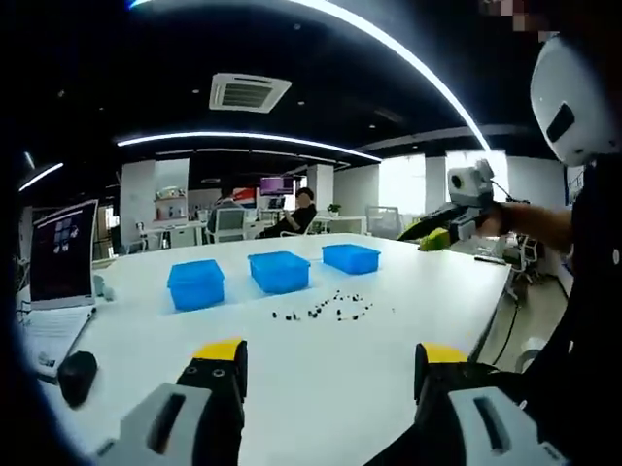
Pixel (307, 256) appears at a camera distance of 77 cm.
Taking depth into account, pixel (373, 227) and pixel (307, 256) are 191 cm apart.
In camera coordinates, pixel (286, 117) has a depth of 281 cm.
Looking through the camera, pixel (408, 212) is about 448 cm away.
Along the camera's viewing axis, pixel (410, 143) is 360 cm out.
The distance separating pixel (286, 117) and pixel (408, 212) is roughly 335 cm.
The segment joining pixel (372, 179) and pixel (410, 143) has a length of 139 cm.
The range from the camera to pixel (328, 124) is 316 cm.
